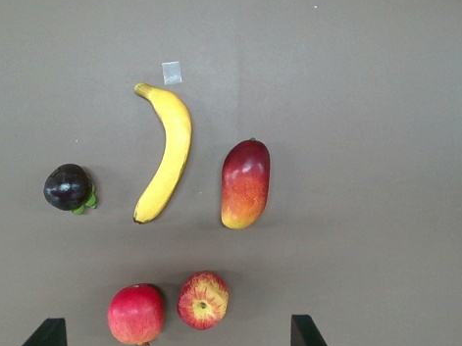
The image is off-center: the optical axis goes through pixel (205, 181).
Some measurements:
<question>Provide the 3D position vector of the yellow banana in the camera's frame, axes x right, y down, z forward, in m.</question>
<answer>(-0.046, -0.095, 0.502)</answer>
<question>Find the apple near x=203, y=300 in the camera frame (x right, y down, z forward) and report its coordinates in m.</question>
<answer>(-0.002, 0.156, 0.497)</answer>
